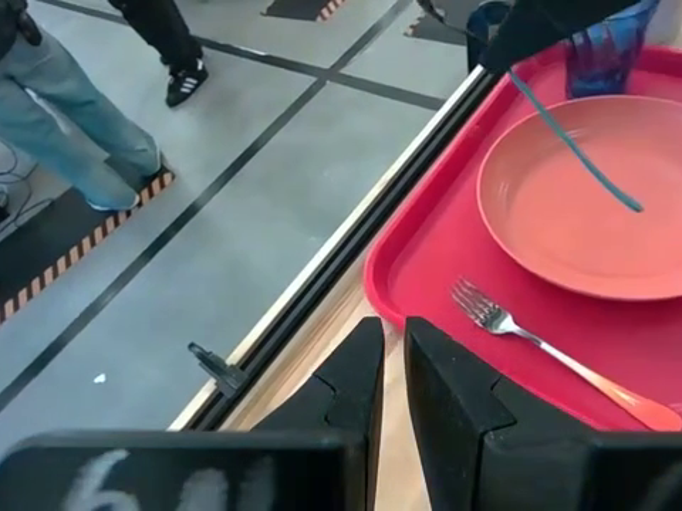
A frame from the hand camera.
### Compute the depth of the point at [451, 412] in camera coordinates. Answer in m. Just the number.
0.07

### distance camera the point at [391, 90]
Answer in m. Just the number.
2.13

### Compare the point at [118, 276] with the point at [574, 155]: which one is closer to the camera?
point at [574, 155]

